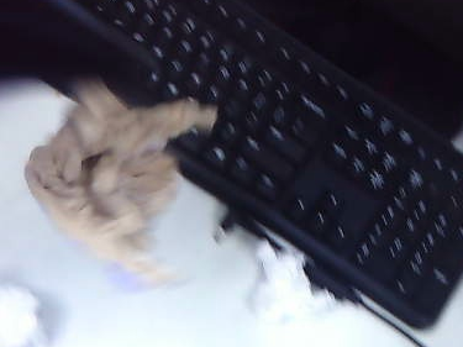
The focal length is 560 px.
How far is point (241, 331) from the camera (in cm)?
41.8
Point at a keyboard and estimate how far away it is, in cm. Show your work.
Pixel: (347, 180)
Opposite edges: (184, 173), (283, 31)
Apparent size = √((283 − 184)² + (173 − 31)²) = 173 px
True size ≈ 15.2 cm
Depth = focal length × true size ÷ apparent size = 560 × 15.2 ÷ 173 = 49.2 cm
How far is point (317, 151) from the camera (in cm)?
45.7
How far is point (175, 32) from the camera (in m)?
0.47
